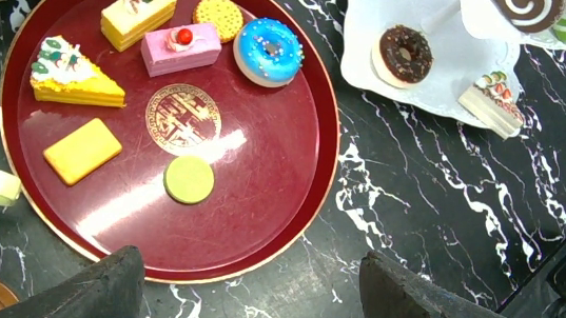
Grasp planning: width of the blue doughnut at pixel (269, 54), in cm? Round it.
approx. 7 cm

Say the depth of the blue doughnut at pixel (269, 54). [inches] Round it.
approx. 17 in

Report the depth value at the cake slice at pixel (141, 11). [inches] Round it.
approx. 15 in

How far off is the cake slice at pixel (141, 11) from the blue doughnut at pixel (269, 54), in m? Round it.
approx. 0.12 m

